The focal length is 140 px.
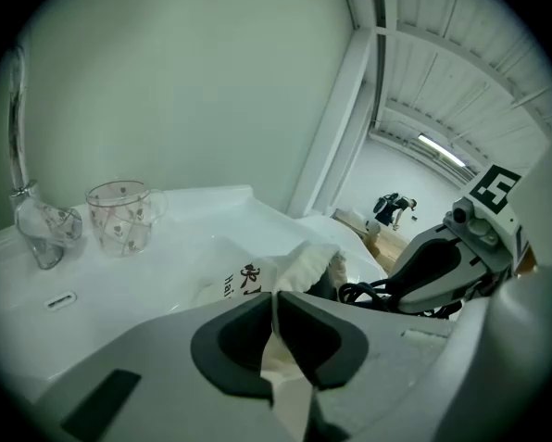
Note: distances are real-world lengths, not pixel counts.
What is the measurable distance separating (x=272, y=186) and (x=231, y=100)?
57.8 cm

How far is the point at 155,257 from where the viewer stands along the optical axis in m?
0.179

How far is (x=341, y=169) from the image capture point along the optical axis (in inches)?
75.42

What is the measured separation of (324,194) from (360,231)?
30.78 inches

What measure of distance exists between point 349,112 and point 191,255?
154.7 centimetres

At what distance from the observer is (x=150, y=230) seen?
17.1cm

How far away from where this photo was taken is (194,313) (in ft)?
0.214

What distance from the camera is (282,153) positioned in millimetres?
803

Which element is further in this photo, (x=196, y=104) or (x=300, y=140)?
(x=300, y=140)

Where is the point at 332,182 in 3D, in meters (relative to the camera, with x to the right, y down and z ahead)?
(0.861, -0.599, 2.017)

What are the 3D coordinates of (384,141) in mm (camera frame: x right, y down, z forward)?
(2922, -2143, 2874)

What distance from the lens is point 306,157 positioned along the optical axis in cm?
112.3

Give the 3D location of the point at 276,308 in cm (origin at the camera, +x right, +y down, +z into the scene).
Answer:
(0.0, 6.8, 9.8)

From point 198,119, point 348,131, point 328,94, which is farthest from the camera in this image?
point 348,131

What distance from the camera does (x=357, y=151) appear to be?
8.270 feet

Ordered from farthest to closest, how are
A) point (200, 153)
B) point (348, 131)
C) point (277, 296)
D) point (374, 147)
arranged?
point (374, 147)
point (348, 131)
point (200, 153)
point (277, 296)

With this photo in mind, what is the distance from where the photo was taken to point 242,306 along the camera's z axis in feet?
0.260

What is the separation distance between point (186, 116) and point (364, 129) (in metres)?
3.185

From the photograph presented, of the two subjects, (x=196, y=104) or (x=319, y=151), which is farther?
(x=319, y=151)

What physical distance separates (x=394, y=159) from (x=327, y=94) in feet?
11.644

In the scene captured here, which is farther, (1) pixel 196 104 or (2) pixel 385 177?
(2) pixel 385 177

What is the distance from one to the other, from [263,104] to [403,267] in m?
0.696

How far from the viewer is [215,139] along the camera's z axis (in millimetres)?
418
